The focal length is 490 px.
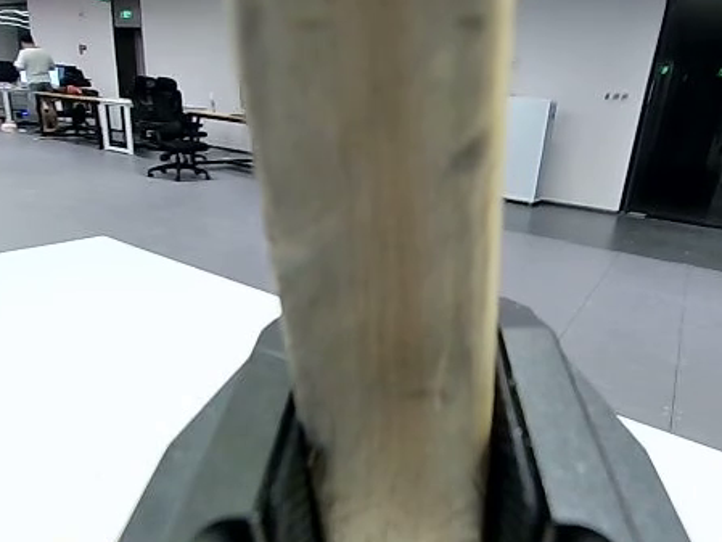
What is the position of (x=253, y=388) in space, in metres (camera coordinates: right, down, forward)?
(-0.014, 0.015, 0.065)

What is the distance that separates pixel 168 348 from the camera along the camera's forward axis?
0.487m

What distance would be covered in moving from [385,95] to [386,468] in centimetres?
4.5

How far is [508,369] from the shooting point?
64mm

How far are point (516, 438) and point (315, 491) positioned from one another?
1.07 inches

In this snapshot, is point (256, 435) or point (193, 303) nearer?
point (256, 435)

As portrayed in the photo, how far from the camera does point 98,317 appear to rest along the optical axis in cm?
54.5

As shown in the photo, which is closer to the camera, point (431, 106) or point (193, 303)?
point (431, 106)

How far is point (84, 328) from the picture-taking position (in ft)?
1.691

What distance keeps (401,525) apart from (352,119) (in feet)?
0.173

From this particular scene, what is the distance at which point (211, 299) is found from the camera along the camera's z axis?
603 millimetres

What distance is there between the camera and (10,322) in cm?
52.2

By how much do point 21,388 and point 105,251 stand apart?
0.384 m

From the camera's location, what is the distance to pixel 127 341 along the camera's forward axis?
497 mm

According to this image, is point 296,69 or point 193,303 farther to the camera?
point 193,303

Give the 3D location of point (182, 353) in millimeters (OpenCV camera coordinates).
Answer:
(-166, 77, 478)

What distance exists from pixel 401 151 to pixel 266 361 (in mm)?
37

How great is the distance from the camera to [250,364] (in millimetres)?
70

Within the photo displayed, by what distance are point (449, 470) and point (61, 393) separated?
0.432m

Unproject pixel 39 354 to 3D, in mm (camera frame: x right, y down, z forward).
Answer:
(-284, 74, 466)

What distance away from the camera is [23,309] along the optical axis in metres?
0.553
